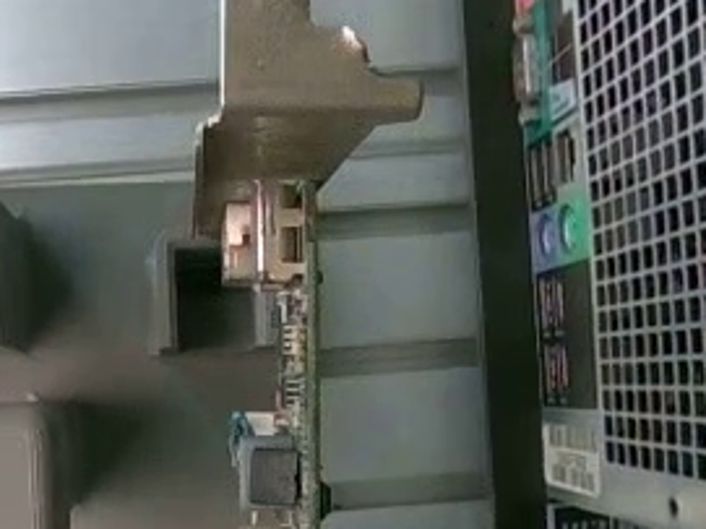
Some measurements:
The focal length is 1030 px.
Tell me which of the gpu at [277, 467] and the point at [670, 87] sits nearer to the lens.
gpu at [277, 467]
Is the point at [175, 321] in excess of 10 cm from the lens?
Yes.
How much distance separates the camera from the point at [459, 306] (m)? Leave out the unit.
0.311
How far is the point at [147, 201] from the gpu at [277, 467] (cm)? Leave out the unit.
16.1
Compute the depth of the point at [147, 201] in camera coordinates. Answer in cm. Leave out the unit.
29.7
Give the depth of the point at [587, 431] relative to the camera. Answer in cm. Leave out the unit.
26.6
